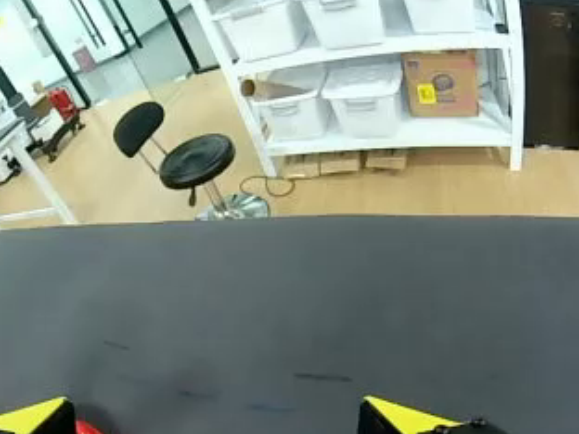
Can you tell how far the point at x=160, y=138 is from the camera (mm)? 2531 mm
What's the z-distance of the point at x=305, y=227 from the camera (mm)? 421 mm
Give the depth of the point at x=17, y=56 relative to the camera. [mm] 3454 mm
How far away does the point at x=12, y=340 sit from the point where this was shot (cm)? 41.2 cm
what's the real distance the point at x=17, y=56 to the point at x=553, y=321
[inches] 196.0 in
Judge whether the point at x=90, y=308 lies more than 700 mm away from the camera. no
